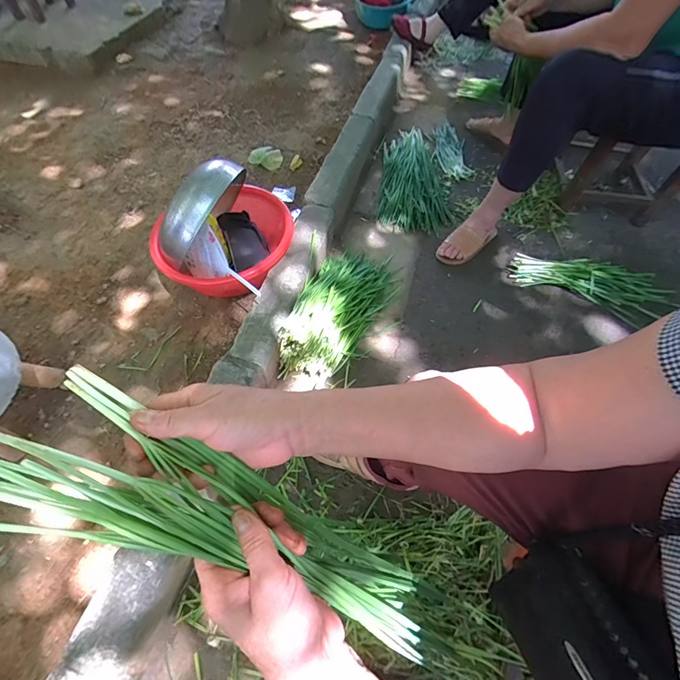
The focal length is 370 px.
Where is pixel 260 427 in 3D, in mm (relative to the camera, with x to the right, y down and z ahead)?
(-57, 62, 265)

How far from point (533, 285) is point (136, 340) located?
107.0 cm

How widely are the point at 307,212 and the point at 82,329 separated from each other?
65.8 centimetres

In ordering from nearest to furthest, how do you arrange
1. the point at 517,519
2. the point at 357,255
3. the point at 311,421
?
the point at 311,421 → the point at 517,519 → the point at 357,255

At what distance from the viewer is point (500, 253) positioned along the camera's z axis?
1.113 meters

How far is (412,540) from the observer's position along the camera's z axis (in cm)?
69.2

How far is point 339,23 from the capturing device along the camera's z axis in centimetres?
220.0

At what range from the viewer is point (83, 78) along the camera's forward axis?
172.1 cm

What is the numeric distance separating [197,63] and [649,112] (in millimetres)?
1925

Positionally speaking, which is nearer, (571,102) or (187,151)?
(571,102)

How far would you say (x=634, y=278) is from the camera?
103.3cm

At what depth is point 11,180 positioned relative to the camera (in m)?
1.295

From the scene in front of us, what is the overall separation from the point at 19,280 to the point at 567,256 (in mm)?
1579

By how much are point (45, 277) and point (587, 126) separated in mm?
1488

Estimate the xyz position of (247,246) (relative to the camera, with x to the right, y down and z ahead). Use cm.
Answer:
(-25.3, -25.7, 101.4)

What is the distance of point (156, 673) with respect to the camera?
1.994ft

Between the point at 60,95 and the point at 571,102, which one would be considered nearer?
the point at 571,102

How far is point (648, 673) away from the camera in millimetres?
279

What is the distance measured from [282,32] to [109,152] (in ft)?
4.433

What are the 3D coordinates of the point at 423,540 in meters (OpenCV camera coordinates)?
(0.156, 0.374, 0.689)

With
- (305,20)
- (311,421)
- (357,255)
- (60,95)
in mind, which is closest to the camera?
(311,421)

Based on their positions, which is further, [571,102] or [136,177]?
[136,177]

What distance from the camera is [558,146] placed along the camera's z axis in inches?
37.63
